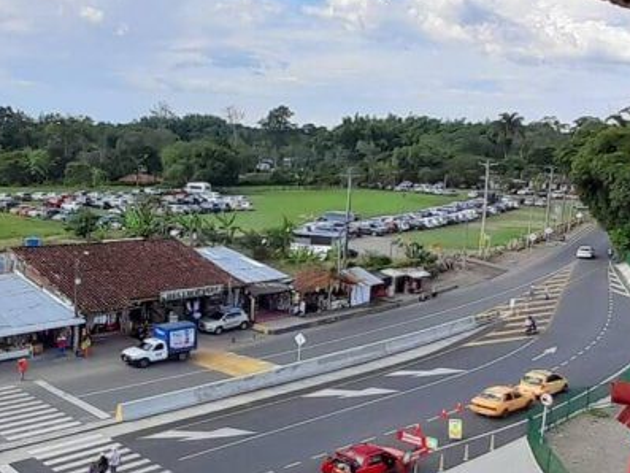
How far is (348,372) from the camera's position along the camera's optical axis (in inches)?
1335

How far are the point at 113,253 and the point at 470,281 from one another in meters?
28.9

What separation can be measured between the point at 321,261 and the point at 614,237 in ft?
82.1

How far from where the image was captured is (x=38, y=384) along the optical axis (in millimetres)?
29043

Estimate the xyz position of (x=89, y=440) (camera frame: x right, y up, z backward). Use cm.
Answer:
(-736, -667, -2391)

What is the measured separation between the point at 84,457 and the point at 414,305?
2997 cm

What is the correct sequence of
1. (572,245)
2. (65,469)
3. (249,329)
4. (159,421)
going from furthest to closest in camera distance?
1. (572,245)
2. (249,329)
3. (159,421)
4. (65,469)

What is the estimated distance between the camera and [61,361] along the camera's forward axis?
32.4 m

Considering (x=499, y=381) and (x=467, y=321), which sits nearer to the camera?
(x=499, y=381)

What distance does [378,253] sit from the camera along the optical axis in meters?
65.4

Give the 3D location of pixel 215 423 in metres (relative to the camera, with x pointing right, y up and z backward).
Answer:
(-3.55, -6.58, -26.35)

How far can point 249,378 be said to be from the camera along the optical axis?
3027 cm

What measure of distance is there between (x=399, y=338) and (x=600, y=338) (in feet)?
36.9

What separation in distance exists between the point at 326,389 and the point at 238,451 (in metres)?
7.67

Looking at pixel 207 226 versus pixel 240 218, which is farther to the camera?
pixel 240 218

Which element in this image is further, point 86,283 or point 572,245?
point 572,245

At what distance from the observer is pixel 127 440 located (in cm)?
2419

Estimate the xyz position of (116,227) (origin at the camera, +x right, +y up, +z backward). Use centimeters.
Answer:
(-1632, 70, -6122)

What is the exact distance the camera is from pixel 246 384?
2995 cm

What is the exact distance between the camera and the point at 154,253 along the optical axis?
135 feet

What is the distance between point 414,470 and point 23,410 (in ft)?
45.7

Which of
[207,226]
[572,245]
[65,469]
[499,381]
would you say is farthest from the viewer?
[572,245]

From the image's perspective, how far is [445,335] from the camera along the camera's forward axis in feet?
136
